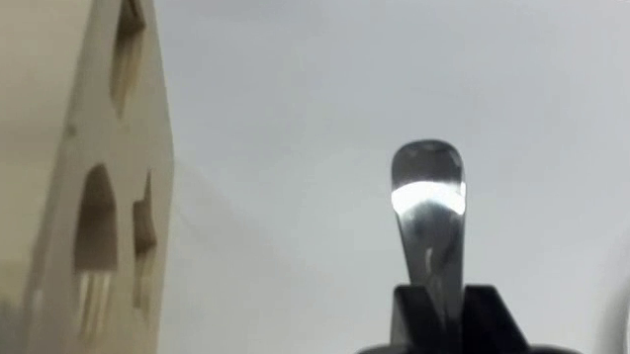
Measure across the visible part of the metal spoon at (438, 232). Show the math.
True size ≈ 1.6 cm
Edges: (400, 232), (463, 232)
Size in the image = 463 - 400 = 63 px
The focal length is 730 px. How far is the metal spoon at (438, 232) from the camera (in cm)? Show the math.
Depth = focal length · true size / size in the image = 730 · 1.6 / 63 = 18.5 cm
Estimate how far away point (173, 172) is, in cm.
27.9
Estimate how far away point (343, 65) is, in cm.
31.5
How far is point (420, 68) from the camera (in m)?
0.318
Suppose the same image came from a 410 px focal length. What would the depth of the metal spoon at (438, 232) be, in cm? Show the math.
Depth = focal length · true size / size in the image = 410 · 1.6 / 63 = 10.4 cm
